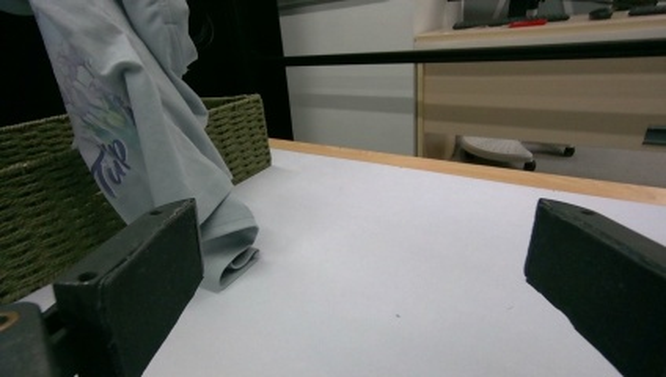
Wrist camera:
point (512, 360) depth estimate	22 centimetres.
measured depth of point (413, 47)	146 centimetres.
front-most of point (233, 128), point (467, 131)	Point (233, 128).
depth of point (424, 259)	32 centimetres.
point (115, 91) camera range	28 centimetres.
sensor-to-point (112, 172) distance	30 centimetres.
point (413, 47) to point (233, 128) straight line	119 centimetres.
